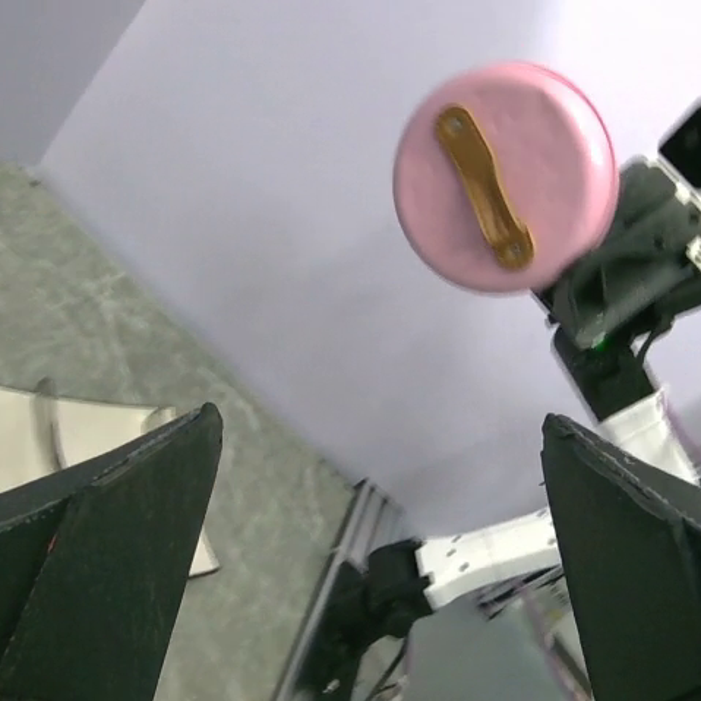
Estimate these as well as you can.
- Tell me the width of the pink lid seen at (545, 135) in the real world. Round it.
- 10 centimeters
